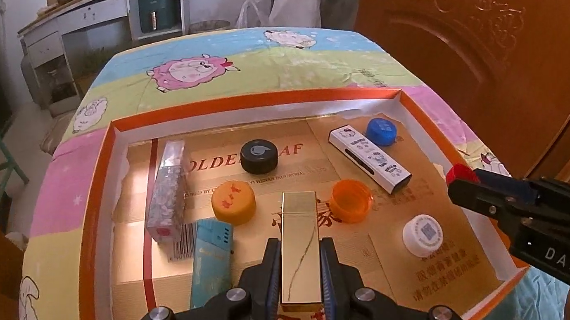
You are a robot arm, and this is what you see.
Would cropping away the right half of this picture keep the part of the orange tray at pixel x=98, y=222 in view? -> yes
Which way, left or right, should you tell someone standing behind the camera and facing the same way to turn so the orange tray at pixel x=98, y=222 is straight ahead? -> left
